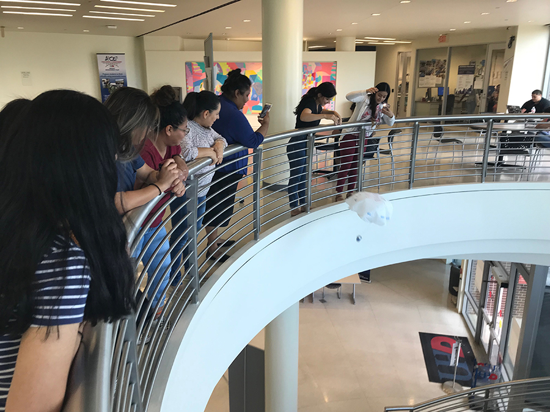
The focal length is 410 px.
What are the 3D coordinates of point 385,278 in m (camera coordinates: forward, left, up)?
(13.66, -3.69, -2.42)

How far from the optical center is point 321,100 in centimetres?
454

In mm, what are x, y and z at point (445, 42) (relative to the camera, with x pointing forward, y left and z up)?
(14938, -6189, 5955)

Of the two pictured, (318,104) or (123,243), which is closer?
(123,243)

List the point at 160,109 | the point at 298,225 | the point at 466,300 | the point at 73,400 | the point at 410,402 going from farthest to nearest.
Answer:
the point at 466,300
the point at 410,402
the point at 298,225
the point at 160,109
the point at 73,400

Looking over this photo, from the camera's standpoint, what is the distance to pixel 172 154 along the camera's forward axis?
267cm

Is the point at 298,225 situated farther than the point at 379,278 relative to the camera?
No

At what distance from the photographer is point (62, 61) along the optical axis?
13.3 meters

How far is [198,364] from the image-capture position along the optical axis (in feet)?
8.76

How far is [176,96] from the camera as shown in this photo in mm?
2684

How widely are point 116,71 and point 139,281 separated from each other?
14.2 m

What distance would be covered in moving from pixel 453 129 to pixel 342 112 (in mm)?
3882

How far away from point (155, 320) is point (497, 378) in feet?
30.9

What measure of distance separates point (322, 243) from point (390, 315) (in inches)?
312

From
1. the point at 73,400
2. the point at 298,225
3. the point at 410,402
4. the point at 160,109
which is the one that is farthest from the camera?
the point at 410,402

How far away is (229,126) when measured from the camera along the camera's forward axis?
345 centimetres

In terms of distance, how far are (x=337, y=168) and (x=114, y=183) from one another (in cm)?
548

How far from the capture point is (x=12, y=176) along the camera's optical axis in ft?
2.93

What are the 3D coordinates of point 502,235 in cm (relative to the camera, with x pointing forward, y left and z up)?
(555, -308, -40)

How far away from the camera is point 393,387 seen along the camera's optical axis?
357 inches

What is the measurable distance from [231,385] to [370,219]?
4.23m

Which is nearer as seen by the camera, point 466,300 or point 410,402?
point 410,402

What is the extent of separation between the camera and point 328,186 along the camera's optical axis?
599cm
